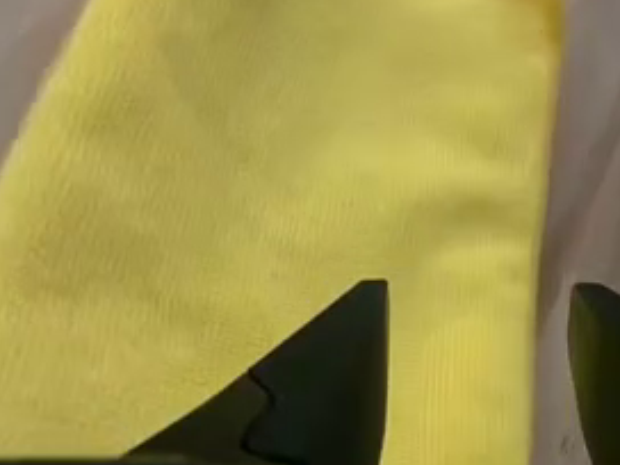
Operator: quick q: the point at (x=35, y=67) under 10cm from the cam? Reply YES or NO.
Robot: NO
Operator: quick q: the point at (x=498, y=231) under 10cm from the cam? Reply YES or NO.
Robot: NO
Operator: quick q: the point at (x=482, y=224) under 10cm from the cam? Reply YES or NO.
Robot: NO
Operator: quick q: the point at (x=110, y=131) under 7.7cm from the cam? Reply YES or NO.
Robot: NO
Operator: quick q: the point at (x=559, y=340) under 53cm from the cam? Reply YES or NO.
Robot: YES
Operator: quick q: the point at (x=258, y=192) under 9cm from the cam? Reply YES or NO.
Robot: NO
